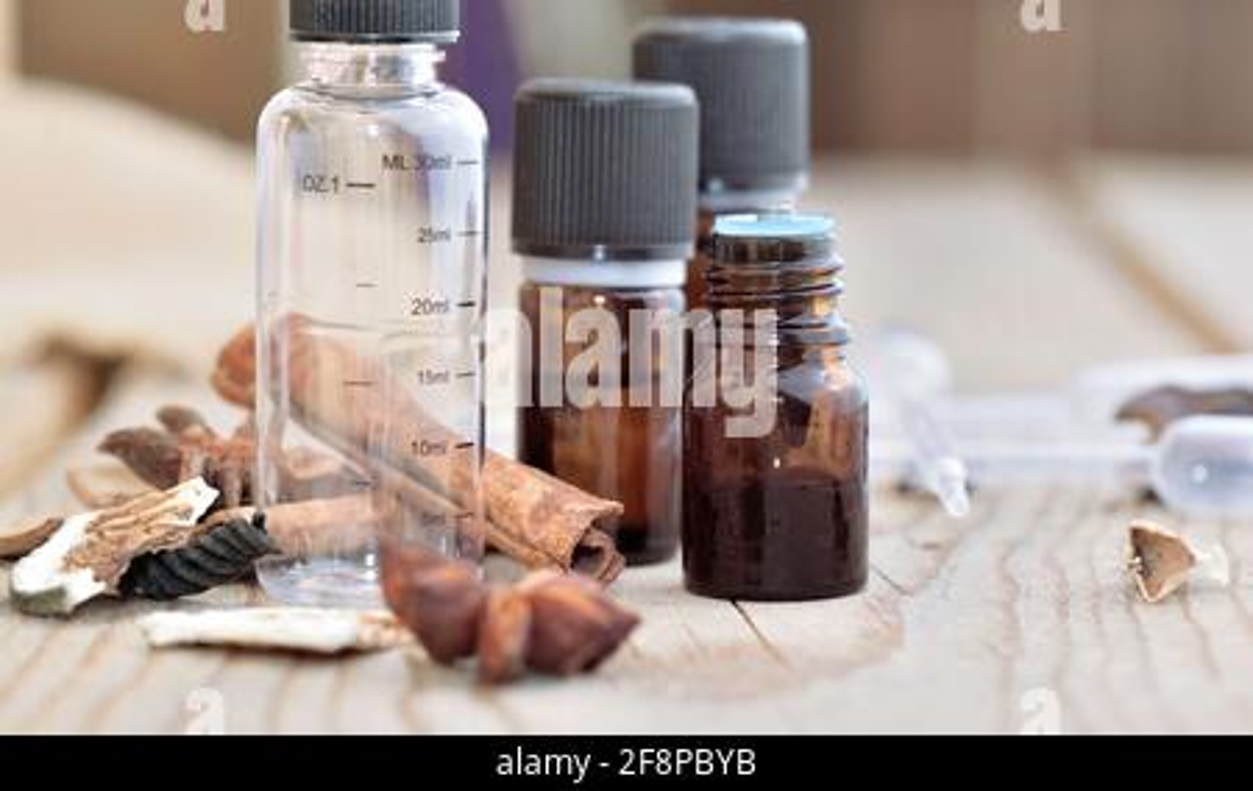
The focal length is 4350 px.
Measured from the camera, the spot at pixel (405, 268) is 52.7 cm away.
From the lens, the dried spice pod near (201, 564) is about 52.1 cm away.
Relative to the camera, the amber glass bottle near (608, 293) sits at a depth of 54.2 cm.
